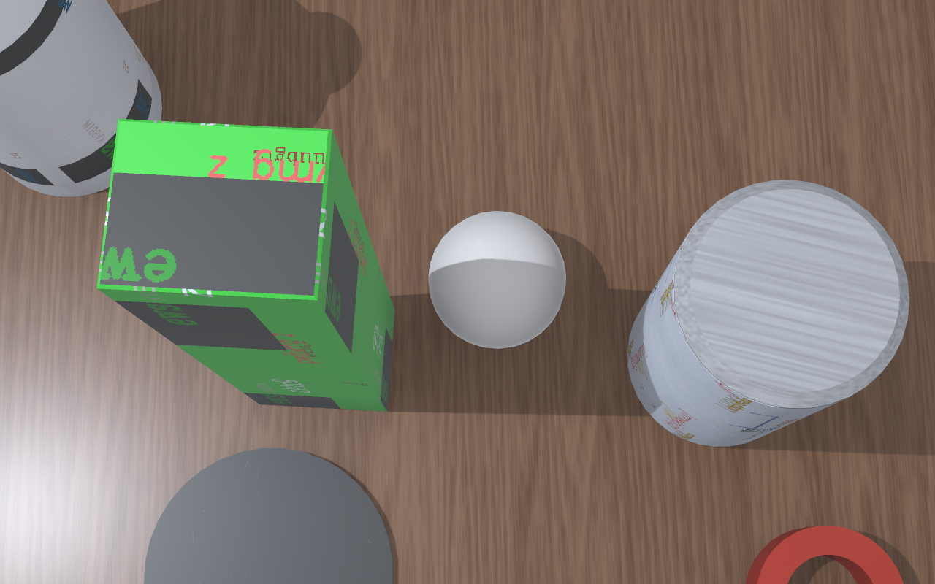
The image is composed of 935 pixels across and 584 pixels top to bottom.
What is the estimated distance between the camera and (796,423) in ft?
1.490

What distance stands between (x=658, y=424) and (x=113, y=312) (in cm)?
21.0

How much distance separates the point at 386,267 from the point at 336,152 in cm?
19.0

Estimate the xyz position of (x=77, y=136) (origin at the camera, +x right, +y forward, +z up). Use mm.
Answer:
(-136, 427, 54)

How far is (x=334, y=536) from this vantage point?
0.443 meters

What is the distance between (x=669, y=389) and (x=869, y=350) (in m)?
0.076

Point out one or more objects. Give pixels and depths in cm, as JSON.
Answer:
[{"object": "box", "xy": [250, 259], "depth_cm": 26.4}, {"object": "can", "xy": [768, 314], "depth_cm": 33.9}]

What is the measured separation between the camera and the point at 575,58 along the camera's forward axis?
487 millimetres

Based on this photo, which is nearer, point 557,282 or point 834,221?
point 834,221

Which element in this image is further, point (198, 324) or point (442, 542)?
point (442, 542)

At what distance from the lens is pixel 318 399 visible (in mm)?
433

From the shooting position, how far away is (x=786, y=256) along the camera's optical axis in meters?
0.342

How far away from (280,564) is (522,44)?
22.2cm

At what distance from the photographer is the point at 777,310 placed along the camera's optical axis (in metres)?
0.339

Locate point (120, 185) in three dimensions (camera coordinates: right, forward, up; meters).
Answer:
(-0.076, 0.268, 0.023)

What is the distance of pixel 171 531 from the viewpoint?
0.444m

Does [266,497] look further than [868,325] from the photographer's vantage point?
Yes

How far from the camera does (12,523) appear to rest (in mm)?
450
